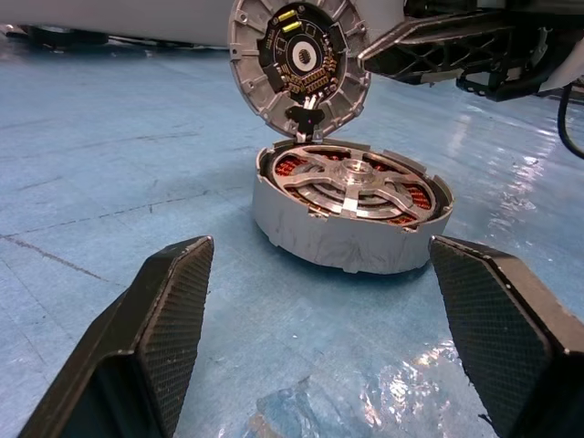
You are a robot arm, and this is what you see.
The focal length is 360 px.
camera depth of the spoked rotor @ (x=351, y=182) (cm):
16.2
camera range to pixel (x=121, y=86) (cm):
36.2
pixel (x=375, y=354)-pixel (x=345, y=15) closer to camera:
pixel (x=375, y=354)
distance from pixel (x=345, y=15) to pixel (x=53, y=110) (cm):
23.1
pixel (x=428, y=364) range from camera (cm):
12.3
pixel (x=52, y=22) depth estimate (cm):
43.6
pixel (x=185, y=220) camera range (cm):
17.6
